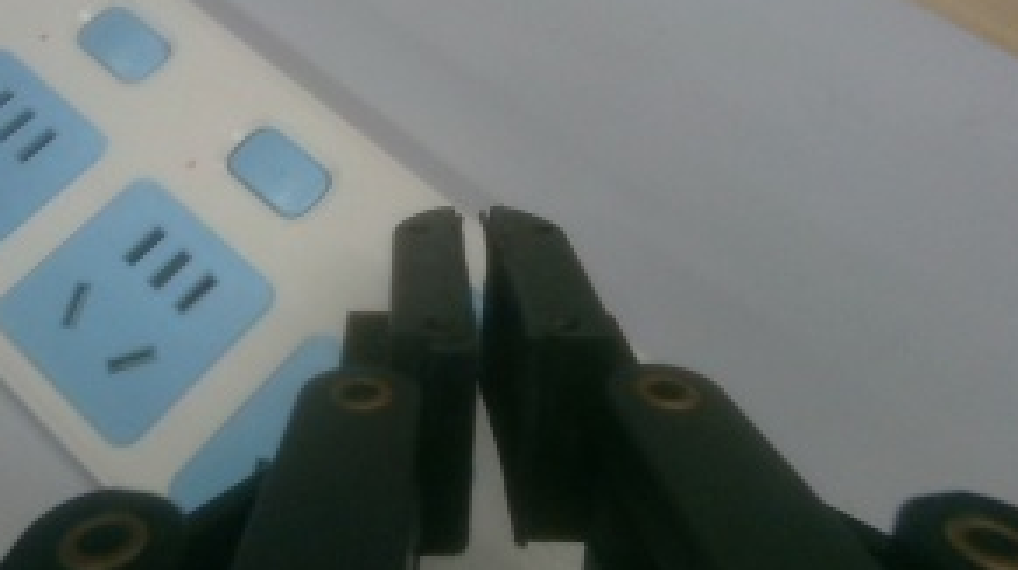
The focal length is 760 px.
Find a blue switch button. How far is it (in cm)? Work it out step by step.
Pixel: (281, 169)
Edge pixels: (259, 197), (299, 149)
Size in the image = sqrt((299 - 259)**2 + (197 - 149)**2) = 62 px
Actual size ~ 1.1 cm
Depth = focal length * actual size / size in the image = 760 * 1.1 / 62 = 13.5 cm
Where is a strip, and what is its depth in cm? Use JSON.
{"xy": [85, 236], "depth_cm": 12.7}
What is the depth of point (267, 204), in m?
0.130
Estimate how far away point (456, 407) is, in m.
0.077
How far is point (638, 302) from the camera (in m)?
0.155
